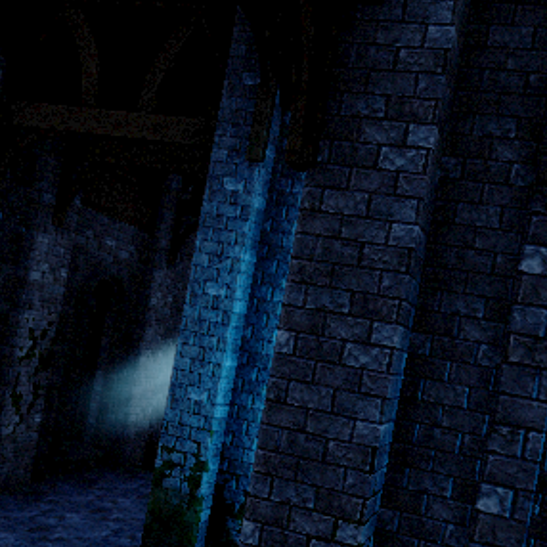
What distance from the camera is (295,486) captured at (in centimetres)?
466

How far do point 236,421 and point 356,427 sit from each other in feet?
14.5

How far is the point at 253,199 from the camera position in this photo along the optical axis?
8.87m

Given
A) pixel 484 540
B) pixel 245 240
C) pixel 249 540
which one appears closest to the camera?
pixel 484 540

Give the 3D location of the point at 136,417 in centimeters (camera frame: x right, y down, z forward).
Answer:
(-340, 373, 1606)

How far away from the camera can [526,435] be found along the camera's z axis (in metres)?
4.45

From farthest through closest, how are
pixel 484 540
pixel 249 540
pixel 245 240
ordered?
pixel 245 240, pixel 249 540, pixel 484 540

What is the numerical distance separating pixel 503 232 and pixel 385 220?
3.34 ft

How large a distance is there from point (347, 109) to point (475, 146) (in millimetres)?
1104

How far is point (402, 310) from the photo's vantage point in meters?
4.57

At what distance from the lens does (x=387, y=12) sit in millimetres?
5034

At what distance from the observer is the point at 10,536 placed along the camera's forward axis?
1022 centimetres

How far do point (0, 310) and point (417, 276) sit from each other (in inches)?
382

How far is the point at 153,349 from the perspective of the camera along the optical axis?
16431 mm

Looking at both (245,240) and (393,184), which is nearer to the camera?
(393,184)

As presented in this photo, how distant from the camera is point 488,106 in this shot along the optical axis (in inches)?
200

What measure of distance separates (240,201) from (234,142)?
851 mm

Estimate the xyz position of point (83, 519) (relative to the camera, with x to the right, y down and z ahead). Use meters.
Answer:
(-3.44, 4.54, 11.47)

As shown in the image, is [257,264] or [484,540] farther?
[257,264]

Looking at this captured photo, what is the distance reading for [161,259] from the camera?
16.3m

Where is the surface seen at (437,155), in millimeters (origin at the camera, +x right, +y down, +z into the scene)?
(1325, -935, 4927)

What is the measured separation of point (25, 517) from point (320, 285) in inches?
353
